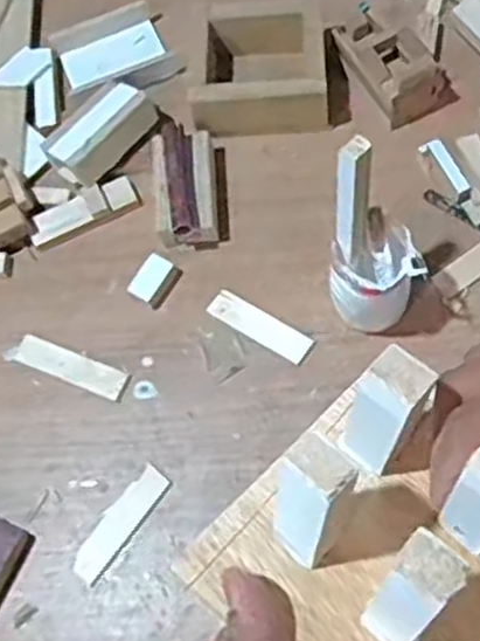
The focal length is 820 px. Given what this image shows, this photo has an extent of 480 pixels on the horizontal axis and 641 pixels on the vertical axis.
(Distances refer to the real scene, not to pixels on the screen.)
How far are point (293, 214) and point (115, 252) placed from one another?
15.5 cm

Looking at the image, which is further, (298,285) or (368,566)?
(298,285)

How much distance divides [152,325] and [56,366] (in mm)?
83

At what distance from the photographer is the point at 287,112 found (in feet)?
2.343

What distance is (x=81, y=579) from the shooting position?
619mm

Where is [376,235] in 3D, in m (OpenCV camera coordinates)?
(0.100, -0.062, 0.589)

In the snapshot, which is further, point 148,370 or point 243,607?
point 148,370

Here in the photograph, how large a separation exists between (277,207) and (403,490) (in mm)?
395

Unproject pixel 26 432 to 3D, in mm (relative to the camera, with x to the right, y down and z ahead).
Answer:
(-167, 87, 667)

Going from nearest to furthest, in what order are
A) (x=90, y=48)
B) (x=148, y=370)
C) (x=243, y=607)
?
(x=243, y=607) < (x=148, y=370) < (x=90, y=48)

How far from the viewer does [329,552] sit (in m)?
0.344

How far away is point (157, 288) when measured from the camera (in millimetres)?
685

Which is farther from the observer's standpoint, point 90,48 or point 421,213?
point 90,48

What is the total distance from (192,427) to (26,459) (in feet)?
0.428

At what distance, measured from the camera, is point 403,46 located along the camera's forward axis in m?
0.710

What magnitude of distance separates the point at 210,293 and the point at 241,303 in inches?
1.10

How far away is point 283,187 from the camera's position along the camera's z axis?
71.7cm

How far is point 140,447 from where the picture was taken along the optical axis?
25.58 inches

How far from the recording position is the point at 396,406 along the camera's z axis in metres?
0.310

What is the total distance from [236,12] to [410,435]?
498 millimetres

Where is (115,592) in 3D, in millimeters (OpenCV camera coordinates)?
(-89, 197, 614)

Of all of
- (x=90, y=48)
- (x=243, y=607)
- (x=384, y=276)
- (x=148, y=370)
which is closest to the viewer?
(x=243, y=607)

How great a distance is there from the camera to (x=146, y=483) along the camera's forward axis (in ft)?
2.095
